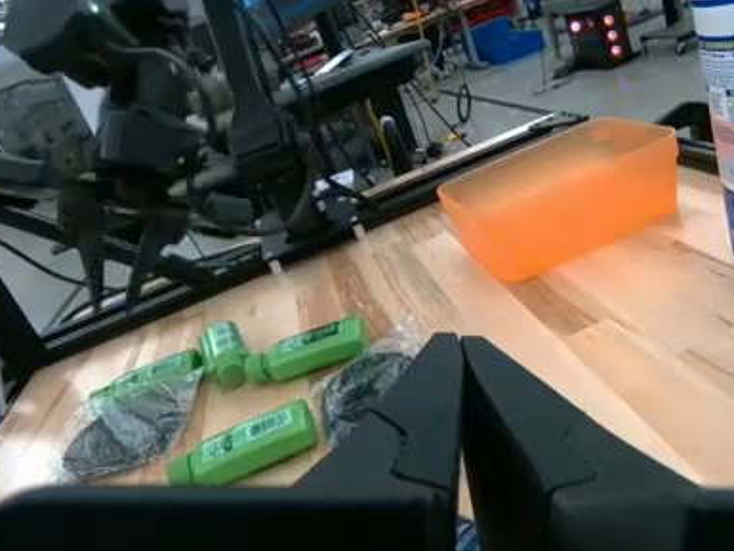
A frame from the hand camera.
Work out whether the surface at (593,29) or the surface at (719,471) is the more distant one. The surface at (593,29)
Work out whether the surface at (319,378) or the surface at (530,523) is the more distant one. The surface at (319,378)
Work out whether the surface at (685,382) or the surface at (441,248) is the more distant one. The surface at (441,248)
From the surface at (441,248), how far is the surface at (685,382)? I need it in cm. 31.7 centimeters
Straight-line distance, the surface at (593,29) to the surface at (319,378)? I need it in cm. 410.2 centimeters
distance from camera to the surface at (532,380)? I need it in cm. 8.4 centimeters
How far do you reckon the surface at (530,523) is from the surface at (532,380)? I need it in cm. 2.3 centimeters
